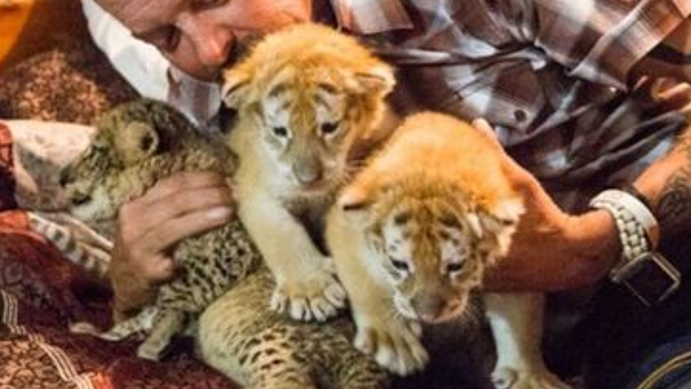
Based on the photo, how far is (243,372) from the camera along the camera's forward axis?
2.12 meters

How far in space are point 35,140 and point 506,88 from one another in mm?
769

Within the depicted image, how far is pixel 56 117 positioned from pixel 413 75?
30.4 inches

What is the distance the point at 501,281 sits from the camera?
6.68 ft

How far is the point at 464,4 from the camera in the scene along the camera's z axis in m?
2.23

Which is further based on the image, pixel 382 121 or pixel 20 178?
pixel 20 178

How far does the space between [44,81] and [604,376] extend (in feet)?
3.73

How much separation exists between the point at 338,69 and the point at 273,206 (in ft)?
0.73

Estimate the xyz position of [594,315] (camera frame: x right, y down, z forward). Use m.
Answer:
(0.31, 0.15, 2.25)

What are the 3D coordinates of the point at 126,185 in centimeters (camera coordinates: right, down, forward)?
(-29, -1, 238)

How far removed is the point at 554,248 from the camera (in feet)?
6.69

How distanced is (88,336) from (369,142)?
0.45 m

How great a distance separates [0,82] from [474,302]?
1156 millimetres

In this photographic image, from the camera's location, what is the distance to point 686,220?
2.13 meters

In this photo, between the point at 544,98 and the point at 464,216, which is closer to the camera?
the point at 464,216

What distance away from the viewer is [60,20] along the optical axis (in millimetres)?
3114

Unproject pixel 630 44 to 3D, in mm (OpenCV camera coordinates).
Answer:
(339, -178, 2136)

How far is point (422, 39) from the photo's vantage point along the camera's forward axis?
226 cm

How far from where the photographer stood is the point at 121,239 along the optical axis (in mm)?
2292

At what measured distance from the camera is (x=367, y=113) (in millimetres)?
2123

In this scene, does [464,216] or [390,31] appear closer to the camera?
[464,216]
